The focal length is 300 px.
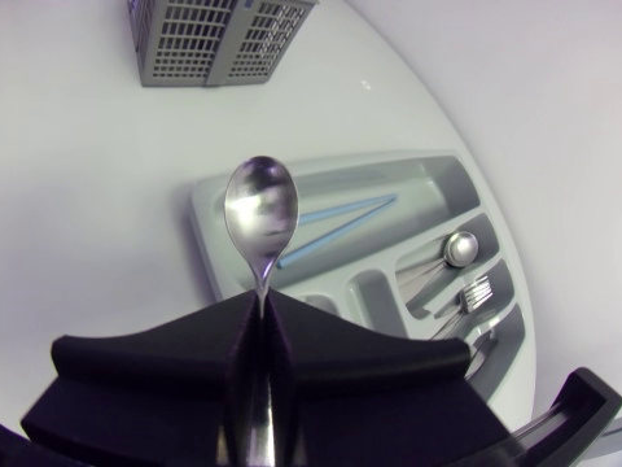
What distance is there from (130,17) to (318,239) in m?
0.352

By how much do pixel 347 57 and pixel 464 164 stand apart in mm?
266

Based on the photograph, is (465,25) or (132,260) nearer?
(132,260)

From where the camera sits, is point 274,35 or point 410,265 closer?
point 274,35

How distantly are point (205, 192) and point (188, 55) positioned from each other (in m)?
0.142

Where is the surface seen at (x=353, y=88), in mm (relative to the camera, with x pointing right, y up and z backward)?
(69, 212, -398)

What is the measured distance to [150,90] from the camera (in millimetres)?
222

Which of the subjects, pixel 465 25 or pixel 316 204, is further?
pixel 465 25

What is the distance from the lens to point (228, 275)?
0.167 meters

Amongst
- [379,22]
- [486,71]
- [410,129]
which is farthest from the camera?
[379,22]

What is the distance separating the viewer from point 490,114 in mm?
515

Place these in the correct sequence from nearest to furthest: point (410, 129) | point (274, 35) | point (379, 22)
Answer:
point (274, 35), point (410, 129), point (379, 22)

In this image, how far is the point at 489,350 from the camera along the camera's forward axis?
1.070 ft

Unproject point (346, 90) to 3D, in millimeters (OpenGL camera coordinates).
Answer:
(57, 203, -387)

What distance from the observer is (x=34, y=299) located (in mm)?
120

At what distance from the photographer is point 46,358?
0.368 ft

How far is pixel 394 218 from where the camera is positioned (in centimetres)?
31.9

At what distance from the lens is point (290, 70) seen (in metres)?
0.339

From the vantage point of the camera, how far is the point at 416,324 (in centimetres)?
21.4

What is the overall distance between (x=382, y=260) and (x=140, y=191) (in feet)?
0.614

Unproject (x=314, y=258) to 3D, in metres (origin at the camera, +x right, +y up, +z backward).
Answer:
(0.003, -0.021, -0.241)

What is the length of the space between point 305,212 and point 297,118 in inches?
4.63

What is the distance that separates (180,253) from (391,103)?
415 millimetres
